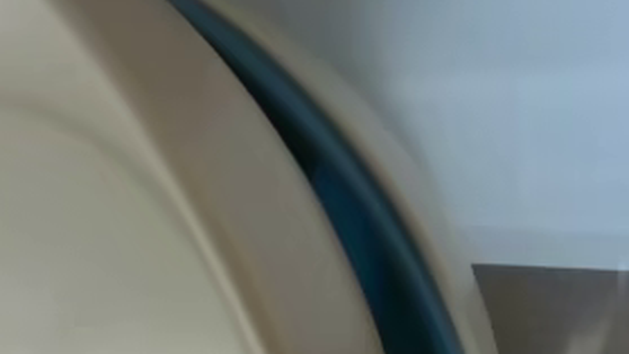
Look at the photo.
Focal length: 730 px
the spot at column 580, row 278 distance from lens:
6.1 in
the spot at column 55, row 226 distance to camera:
5.3 in
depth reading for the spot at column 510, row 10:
5.9 in
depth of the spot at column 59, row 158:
5.1 in
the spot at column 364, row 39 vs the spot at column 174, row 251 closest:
the spot at column 174, row 251
